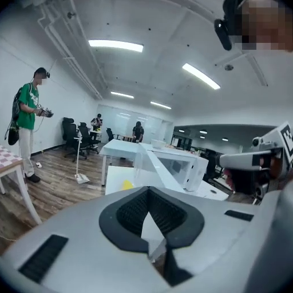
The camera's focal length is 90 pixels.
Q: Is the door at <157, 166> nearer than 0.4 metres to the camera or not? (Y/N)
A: Y
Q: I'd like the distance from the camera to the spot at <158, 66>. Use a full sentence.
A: Relative to the camera, the spot at <158, 66> sits at a depth of 2.55 metres.
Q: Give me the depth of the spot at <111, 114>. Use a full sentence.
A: The spot at <111, 114> appears at a camera distance of 5.15 metres.
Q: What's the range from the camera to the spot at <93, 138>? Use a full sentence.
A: From the lens, the spot at <93, 138> is about 3.56 metres away.
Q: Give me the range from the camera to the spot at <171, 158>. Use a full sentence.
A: The scene depth at the spot at <171, 158> is 0.48 metres.
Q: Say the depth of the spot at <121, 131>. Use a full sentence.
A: The camera sees the spot at <121, 131> at a depth of 5.40 metres.
